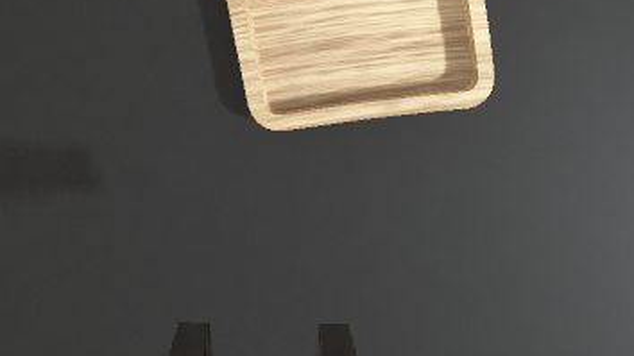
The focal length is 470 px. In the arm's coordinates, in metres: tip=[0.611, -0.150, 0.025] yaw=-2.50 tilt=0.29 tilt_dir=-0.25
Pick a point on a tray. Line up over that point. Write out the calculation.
Tray: pixel (360, 24)
Going straight down, the gripper lands at: (303, 222)
Offset right in the picture ≈ 0.021 m
Offset up in the picture ≈ 0.092 m
Picture right, in the arm's axes = (cos(yaw), sin(yaw)) = (cos(-2.50), sin(-2.50)) = (-0.801, -0.598)
Picture up, in the arm's axes = (-sin(yaw), cos(yaw)) = (0.598, -0.801)
Move = offset right × picture right + offset up × picture up = 0.021 × (-0.801, -0.598) + 0.092 × (0.598, -0.801) = (0.038, -0.086) m
Goal = tip + move = (0.611, -0.150) + (0.038, -0.086) = (0.649, -0.236) m
Distance to move = √(0.038² + (-0.086)²) = 0.094 m
Already lined up (within 0.02 m)? 0.094 ≥ 0.02, so no
